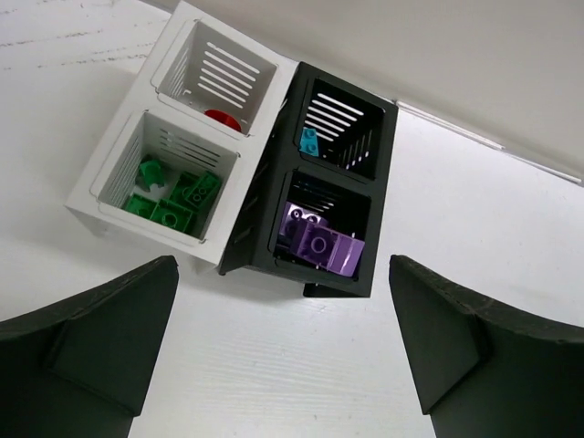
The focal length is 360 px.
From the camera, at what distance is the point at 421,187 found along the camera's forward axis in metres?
0.510

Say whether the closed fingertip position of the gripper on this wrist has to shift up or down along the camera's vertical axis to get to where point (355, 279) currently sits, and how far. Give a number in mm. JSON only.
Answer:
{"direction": "down", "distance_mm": 30}

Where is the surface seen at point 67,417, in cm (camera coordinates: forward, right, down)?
(8.1, -5.2, 4.4)

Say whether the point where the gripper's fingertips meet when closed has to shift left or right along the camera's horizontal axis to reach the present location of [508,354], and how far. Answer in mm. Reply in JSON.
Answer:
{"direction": "right", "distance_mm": 46}

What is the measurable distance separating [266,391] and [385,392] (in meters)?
0.150

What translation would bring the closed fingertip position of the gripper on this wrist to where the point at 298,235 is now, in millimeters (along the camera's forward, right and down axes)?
(161, 9, -6)

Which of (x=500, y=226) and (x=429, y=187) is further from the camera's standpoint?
(x=500, y=226)

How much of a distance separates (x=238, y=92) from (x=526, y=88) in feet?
1.278

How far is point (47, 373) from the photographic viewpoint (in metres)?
0.075

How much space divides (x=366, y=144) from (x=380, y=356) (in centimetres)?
25.5

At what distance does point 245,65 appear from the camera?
0.317 m

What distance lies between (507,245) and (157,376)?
524 millimetres

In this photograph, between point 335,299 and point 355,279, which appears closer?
point 355,279

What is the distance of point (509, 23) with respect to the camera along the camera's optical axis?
38.4cm

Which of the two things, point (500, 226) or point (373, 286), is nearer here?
point (373, 286)

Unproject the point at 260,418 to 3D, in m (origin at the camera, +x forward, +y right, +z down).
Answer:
(0.369, -0.036, 0.202)

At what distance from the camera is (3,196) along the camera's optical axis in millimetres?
322

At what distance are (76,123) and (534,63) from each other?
0.527m

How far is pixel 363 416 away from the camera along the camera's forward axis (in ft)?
1.350

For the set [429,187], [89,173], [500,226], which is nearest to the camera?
[89,173]

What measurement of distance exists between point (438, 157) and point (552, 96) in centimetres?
16.2

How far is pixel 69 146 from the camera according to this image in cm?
35.0

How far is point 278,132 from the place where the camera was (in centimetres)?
30.6

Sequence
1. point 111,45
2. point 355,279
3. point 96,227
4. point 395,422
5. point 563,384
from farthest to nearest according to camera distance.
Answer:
point 395,422
point 111,45
point 96,227
point 355,279
point 563,384

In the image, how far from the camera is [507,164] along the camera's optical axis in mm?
591

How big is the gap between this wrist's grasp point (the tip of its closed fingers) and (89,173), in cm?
16.5

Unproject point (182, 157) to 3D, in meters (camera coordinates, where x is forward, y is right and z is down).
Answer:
(0.320, -0.101, -0.060)
